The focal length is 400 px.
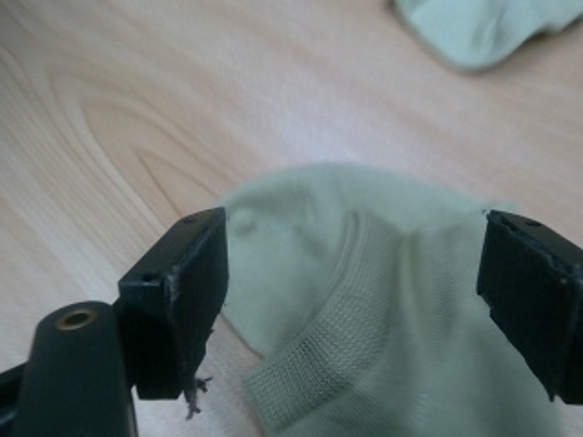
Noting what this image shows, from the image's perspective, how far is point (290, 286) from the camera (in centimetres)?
12.6

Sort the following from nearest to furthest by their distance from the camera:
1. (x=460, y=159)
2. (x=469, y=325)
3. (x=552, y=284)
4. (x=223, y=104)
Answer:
(x=552, y=284) → (x=469, y=325) → (x=460, y=159) → (x=223, y=104)

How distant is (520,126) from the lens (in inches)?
5.67

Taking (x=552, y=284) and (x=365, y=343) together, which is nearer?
(x=552, y=284)

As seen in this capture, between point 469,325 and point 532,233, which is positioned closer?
point 532,233

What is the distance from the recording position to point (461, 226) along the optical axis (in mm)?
115

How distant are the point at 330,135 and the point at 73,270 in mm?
102

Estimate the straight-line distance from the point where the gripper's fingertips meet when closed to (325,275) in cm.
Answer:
1.8

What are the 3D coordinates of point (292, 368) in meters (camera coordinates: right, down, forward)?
(0.000, 0.043, 0.114)

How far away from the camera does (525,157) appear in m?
0.138

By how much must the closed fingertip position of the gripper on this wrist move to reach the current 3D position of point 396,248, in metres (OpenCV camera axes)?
(0.018, 0.003, 0.012)

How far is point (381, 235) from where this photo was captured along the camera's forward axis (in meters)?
0.126

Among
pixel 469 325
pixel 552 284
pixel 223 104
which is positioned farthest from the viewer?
pixel 223 104

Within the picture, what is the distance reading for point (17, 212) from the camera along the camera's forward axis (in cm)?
14.9

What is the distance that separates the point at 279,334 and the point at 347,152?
0.228 ft

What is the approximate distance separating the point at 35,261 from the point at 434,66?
0.167 m

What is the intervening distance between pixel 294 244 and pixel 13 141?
0.404 feet

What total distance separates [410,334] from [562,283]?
5.5 cm

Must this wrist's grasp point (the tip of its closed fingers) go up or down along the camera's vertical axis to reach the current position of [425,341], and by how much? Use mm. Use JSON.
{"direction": "down", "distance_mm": 29}

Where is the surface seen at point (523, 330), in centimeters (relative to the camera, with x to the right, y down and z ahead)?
(4.6, 2.2, 7.5)

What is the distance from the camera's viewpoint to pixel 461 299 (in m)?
0.113

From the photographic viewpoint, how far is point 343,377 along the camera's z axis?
11.1 centimetres

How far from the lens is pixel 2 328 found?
5.14 inches

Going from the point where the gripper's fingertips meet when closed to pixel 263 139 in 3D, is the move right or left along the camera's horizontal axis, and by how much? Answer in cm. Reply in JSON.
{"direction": "left", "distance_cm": 2.6}

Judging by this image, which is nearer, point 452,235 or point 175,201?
point 452,235

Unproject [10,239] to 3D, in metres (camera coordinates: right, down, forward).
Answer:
(-0.099, 0.007, 0.144)
